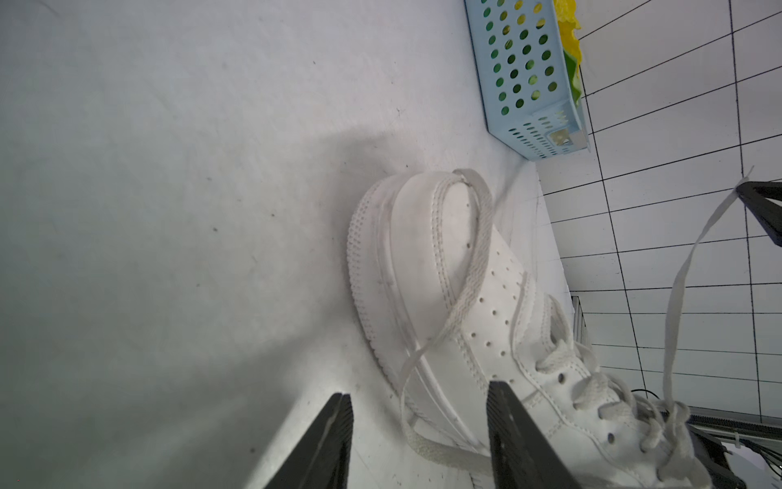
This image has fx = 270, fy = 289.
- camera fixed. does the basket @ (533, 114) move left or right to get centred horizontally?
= left
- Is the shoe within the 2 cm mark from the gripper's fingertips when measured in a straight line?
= No
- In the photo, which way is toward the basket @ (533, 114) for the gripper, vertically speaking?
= up
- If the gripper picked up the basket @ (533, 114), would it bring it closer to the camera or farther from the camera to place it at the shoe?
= closer
